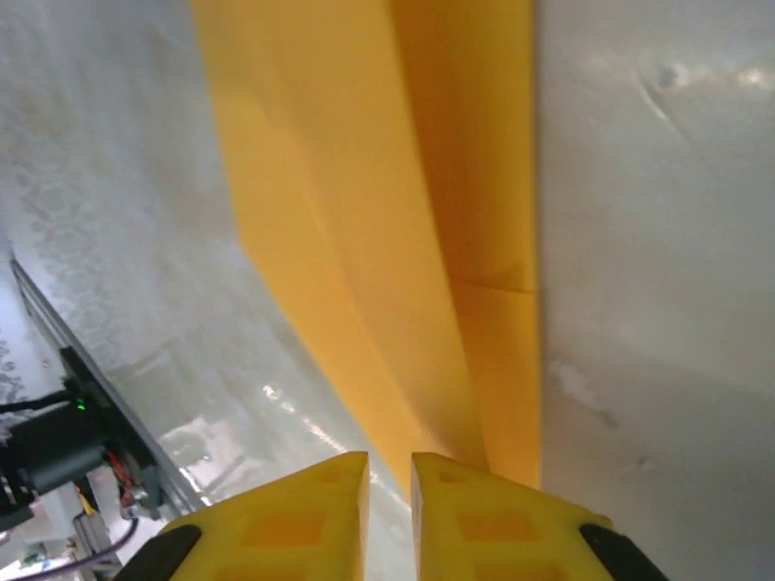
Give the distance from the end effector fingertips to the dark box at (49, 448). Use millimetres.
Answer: 390 millimeters
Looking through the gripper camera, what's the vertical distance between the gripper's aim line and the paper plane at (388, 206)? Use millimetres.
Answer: 48 millimeters up
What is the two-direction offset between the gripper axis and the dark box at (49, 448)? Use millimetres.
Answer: 264 millimeters left; 194 millimeters down
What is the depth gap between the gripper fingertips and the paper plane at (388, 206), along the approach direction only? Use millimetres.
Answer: 21 millimeters
